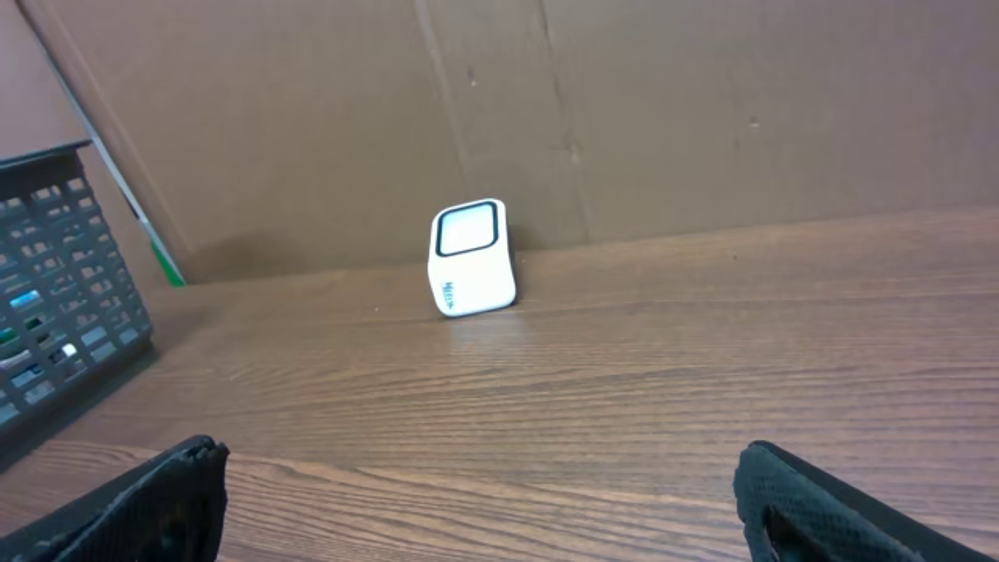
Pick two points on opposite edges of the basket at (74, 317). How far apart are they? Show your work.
Physical size ≈ 29.7 cm
Edge pixels: (75, 142), (75, 398)
Size in the image = 398 − 142 = 256 px
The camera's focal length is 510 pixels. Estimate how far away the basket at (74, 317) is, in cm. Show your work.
Depth = focal length × physical size / size in the image = 510 × 29.7 / 256 = 59.2 cm
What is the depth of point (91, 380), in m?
0.589
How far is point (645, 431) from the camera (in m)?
0.339
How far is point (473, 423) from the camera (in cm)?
39.1
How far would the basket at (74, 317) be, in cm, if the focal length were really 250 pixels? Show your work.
Depth = focal length × physical size / size in the image = 250 × 29.7 / 256 = 29.0 cm
